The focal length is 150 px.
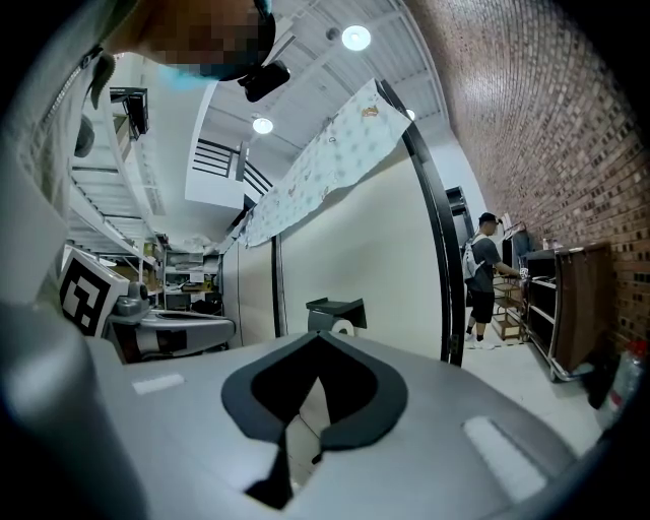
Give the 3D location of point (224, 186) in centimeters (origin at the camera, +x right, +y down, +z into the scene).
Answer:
(-182.7, -132.0, 245.1)

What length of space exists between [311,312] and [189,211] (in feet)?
10.338

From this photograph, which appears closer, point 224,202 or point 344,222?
point 344,222

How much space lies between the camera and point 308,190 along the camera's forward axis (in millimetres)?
681

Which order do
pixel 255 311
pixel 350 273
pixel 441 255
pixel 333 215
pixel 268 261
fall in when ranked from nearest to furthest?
pixel 441 255, pixel 350 273, pixel 333 215, pixel 268 261, pixel 255 311

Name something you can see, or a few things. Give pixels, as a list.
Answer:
- person [484, 276]

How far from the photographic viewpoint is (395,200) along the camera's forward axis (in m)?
0.364

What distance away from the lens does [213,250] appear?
280.9 cm

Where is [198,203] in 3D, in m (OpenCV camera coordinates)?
(-2.104, -0.901, 2.116)

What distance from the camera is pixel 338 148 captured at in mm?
523

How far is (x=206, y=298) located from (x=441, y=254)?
3657 millimetres

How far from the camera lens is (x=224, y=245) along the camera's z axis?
208.7 centimetres

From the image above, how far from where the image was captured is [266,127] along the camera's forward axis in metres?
3.386

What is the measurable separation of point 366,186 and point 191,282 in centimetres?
353.6

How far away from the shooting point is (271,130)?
12.138ft

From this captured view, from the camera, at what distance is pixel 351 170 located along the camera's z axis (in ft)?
1.559

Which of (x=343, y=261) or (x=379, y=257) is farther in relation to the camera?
(x=343, y=261)

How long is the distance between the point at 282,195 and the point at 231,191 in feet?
7.606
